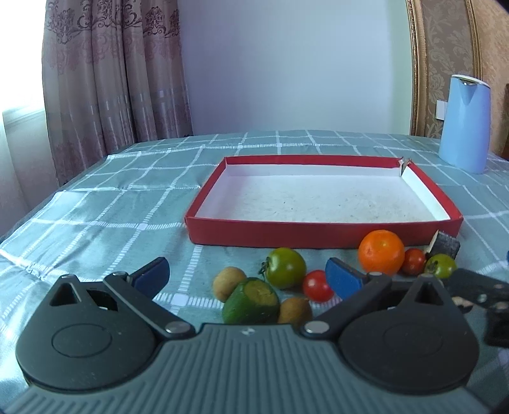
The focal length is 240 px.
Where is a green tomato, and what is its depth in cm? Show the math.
Position in the image: (283, 267)
Edges: (267, 256), (302, 281)
Size in pixels = sqrt((302 - 267)**2 + (281 - 256)**2) = 43 px
Actual size ~ 3.5 cm
Distance = focal length * actual size / size in pixels = 240 * 3.5 / 43 = 19.5 cm
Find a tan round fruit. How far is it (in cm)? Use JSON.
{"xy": [230, 276], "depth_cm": 17.6}
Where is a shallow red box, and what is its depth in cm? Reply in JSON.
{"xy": [296, 202], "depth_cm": 30.4}
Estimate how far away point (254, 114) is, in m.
1.201
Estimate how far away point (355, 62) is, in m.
0.892
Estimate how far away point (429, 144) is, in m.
0.547
